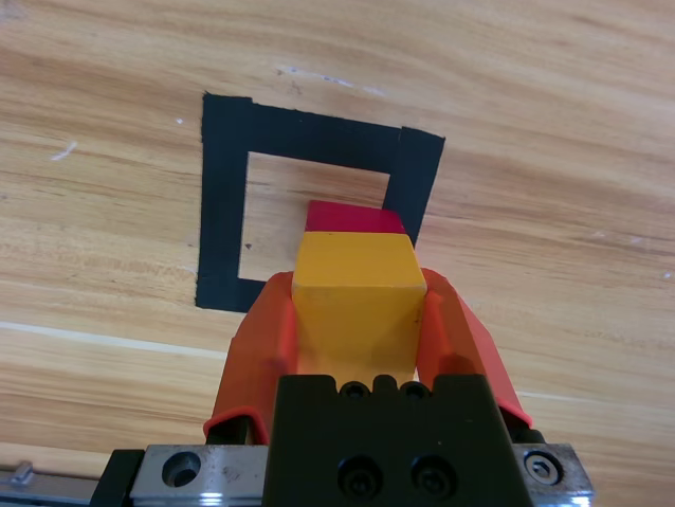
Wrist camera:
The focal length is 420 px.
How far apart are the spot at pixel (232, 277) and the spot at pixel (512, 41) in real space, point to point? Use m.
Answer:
0.160 metres.
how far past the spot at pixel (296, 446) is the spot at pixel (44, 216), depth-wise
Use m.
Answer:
0.122 metres.
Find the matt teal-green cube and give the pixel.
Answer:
No matt teal-green cube in this image.
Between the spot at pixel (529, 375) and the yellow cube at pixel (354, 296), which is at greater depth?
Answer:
The spot at pixel (529, 375).
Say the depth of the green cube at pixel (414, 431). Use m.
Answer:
Not in the image.
